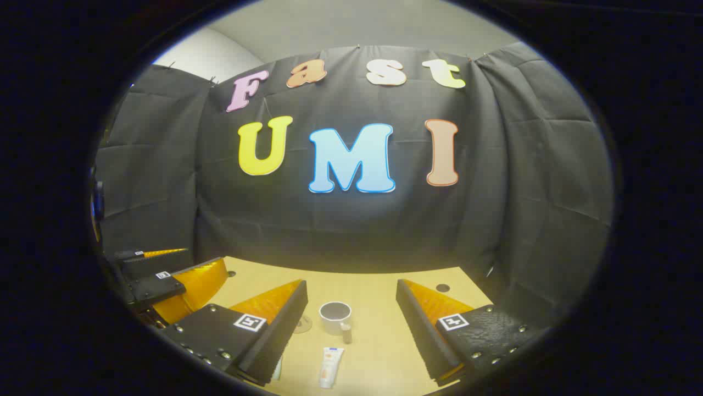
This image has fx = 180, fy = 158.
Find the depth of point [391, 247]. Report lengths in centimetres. It's roughly 68.8 centimetres from the lens.
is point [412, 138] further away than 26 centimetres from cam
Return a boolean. true
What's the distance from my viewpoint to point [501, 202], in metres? Around 0.576 metres.
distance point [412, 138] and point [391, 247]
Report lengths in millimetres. My estimate is 483 millimetres.
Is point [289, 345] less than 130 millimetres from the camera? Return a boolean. false
